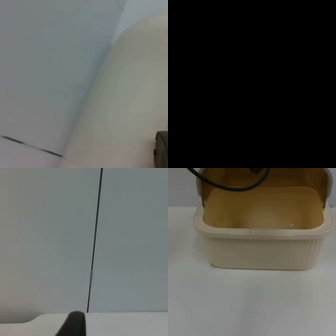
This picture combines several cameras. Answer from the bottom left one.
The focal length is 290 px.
* **Distance (pixel [93, 196], the partition wall @ [161, 222]) (mm):** 152
* **the partition wall @ [161, 222] distance from viewpoint (mm):** 583
* **dist pixel [163, 326] to pixel [11, 236] (mm):** 427
* **dist pixel [103, 216] to pixel [94, 209] (mm):** 24
* **pixel [133, 195] ↔ pixel [120, 178] distance (mm):** 43
